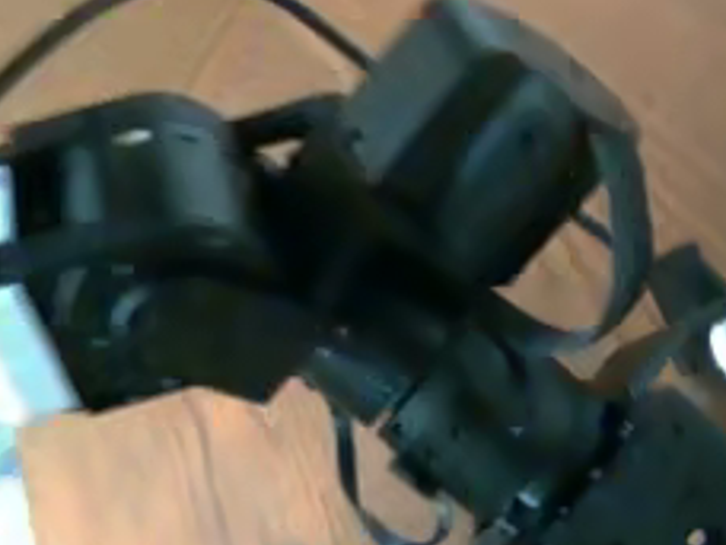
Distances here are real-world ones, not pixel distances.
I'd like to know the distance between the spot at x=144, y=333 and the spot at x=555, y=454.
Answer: 12.7cm.
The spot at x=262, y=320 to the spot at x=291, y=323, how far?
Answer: 0.9cm.
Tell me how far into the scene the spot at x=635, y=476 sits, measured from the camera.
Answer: 28.5cm.
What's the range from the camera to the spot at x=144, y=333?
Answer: 25.5cm.
